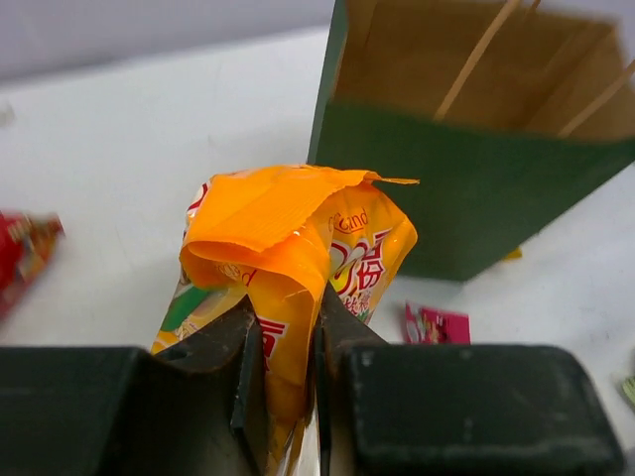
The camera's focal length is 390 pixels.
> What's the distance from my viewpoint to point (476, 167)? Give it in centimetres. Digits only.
25.6
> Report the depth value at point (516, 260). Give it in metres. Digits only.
0.493
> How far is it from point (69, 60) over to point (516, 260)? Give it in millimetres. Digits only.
664
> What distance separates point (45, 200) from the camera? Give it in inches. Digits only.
17.8
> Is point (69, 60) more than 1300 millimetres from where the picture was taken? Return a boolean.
false
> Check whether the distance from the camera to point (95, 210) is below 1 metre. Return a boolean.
true
